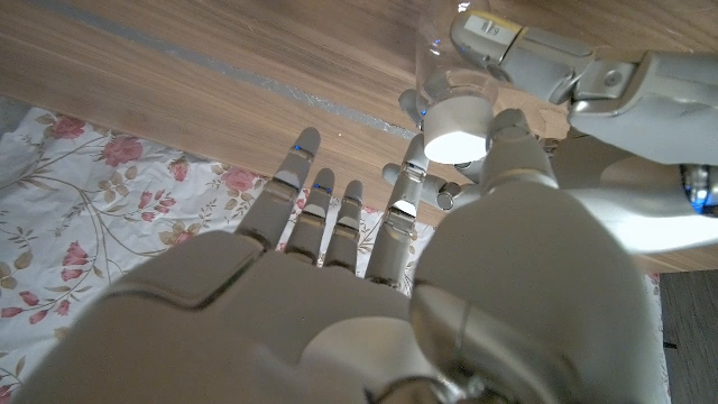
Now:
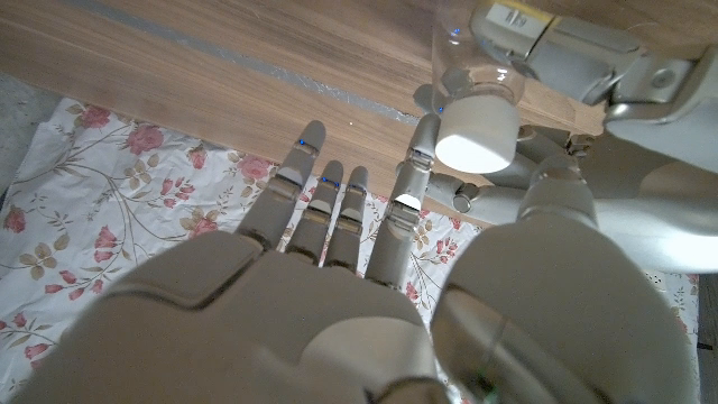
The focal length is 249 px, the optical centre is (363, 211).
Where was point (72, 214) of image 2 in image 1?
[37, 230]
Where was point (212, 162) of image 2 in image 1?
[195, 174]
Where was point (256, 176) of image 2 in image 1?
[240, 189]
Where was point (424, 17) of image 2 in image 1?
[409, 34]
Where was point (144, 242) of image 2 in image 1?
[118, 259]
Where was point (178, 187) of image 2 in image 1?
[158, 201]
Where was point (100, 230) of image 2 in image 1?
[69, 246]
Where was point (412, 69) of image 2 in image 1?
[399, 82]
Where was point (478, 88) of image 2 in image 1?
[457, 90]
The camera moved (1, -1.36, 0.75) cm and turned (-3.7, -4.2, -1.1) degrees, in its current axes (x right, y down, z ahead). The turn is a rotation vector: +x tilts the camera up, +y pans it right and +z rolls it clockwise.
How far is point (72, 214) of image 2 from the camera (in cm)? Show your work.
Match in image 1: (37, 230)
Lens distortion: small
Without the rotation = (37, 230) rotated by (3.7, 4.2, 1.1) degrees = (83, 207)
Shift in x = 83 - 72 = 11 px
Pixels from centre = 83 - 363 = -280 px
Depth = (focal length * move right - pixels from centre * move ahead) / shift = (249 * 1 - (-280) * 0.75) / 11 = (249 - (-210)) / 11 = 459 / 11 = 41.7 cm
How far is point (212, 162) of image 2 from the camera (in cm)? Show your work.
Match in image 1: (195, 174)
Lens distortion: small
Without the rotation = (195, 174) rotated by (3.7, 4.2, 1.1) degrees = (219, 156)
Shift in x = 219 - 212 = 7 px, too small to triangulate
Estimated depth ≈ 50.2 cm
